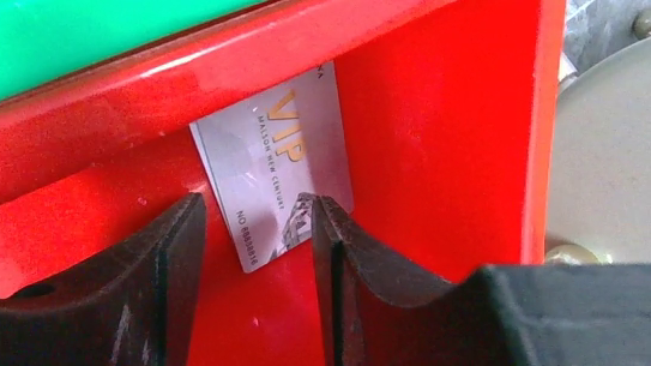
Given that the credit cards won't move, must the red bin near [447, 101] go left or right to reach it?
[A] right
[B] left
[B] left

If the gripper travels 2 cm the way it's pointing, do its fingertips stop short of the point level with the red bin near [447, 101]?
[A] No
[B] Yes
[A] No

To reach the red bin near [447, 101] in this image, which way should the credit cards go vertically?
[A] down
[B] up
[B] up

